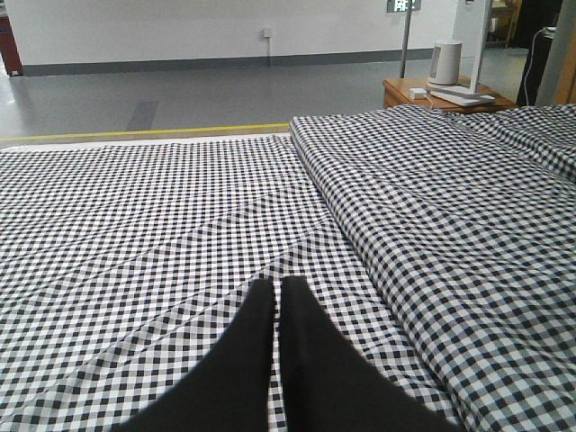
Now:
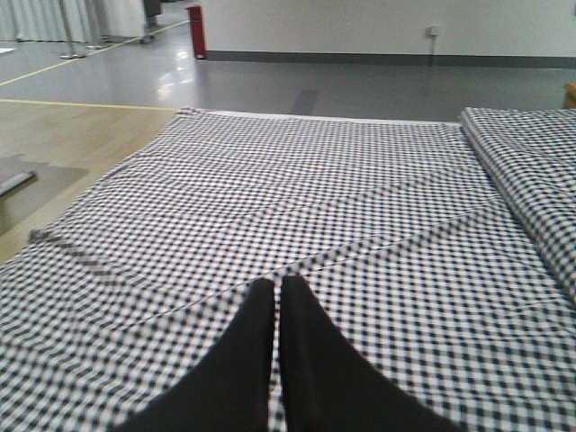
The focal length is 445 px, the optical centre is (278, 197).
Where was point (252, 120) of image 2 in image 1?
[57, 154]
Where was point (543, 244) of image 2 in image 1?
[373, 269]
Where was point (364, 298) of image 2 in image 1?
hidden
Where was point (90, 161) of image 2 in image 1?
out of view
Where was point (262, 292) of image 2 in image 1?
on the gripper
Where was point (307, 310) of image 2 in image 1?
on the gripper
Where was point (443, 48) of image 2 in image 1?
[277, 49]
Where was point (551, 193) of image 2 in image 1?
[375, 208]
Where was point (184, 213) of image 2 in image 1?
out of view
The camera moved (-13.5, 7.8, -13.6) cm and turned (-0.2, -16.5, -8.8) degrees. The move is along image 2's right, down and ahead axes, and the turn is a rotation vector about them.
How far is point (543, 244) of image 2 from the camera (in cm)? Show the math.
In image 1: (373, 269)
Lens distortion: small
Without the rotation = (373, 269) rotated by (0.2, 16.5, 8.8) degrees = (505, 301)
Parallax in y = 301 − 244 = 57 px
Pixels from centre = 301 − 197 = 104 px
Depth = (focal length × move down − pixels from centre × move ahead) / parallax = (445 × 7.8 − 104 × (-13.6)) / 57 = (3471 − (-1414.4)) / 57 = 4885.4 / 57 = 85.7 cm
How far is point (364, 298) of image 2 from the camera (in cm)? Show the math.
In image 1: hidden, so can't triangulate
Depth by eye ≈ 77.1 cm
